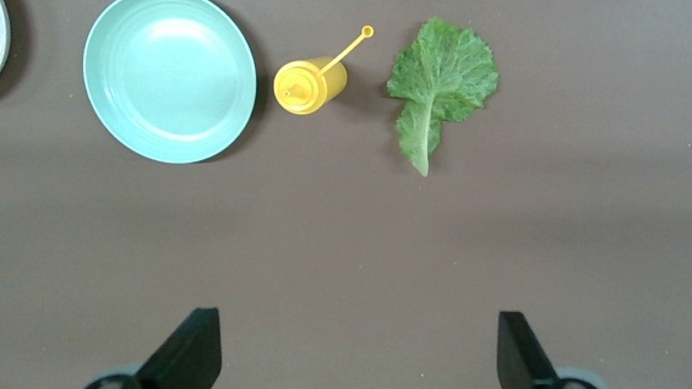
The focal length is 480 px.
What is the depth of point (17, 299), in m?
0.631
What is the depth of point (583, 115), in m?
0.555
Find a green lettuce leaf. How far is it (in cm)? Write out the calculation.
Pixel: (445, 75)
Edge pixels: (398, 132), (477, 36)
Size in pixels = sqrt((477 - 398)^2 + (132 - 36)^2) = 124 px
Physical size: about 14.0 cm
Depth = focal length * physical size / size in pixels = 480 * 14.0 / 124 = 54.2 cm
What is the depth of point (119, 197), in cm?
59.5
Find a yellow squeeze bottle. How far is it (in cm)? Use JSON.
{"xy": [306, 83], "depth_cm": 40.4}
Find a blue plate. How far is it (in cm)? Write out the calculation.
Pixel: (169, 69)
Edge pixels: (83, 75), (255, 75)
Size in pixels = 255 - 83 = 172 px
Physical size: about 19.6 cm
Depth = focal length * physical size / size in pixels = 480 * 19.6 / 172 = 54.7 cm
